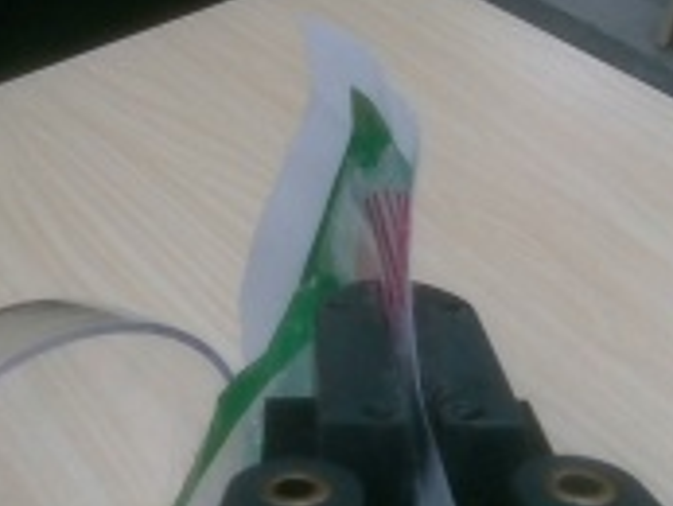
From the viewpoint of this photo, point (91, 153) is 17.6 inches away.
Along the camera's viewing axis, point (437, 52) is 20.6 inches out.
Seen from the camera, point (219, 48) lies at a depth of 20.5 inches.
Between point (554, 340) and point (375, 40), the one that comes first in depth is point (554, 340).
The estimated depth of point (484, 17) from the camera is 21.8 inches.
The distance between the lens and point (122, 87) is 19.3 inches.
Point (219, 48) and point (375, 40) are 3.8 inches apart.
